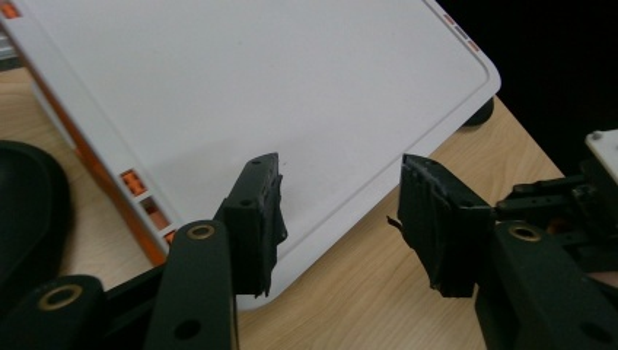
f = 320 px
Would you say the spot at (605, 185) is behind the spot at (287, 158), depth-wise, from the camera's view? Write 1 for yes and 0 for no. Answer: 1
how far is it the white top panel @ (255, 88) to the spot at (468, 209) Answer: 110 millimetres
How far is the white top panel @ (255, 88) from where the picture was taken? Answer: 148 millimetres
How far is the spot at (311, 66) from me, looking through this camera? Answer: 166 millimetres
